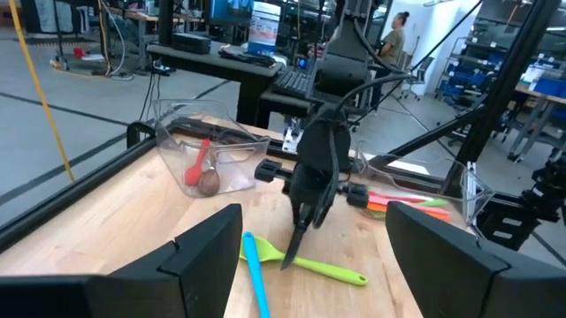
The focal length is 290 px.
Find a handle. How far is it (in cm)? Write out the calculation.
Position in the image: (331, 270)
Opposite edges: (293, 261), (367, 281)
Size in pixels = √((367 - 293)² + (281 - 261)²) = 77 px
Physical size ≈ 11.0 cm
Distance from the camera = focal length · physical size / size in pixels = 290 · 11.0 / 77 = 41.4 cm
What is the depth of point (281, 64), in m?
1.244
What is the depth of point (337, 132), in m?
0.333
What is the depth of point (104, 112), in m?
2.914
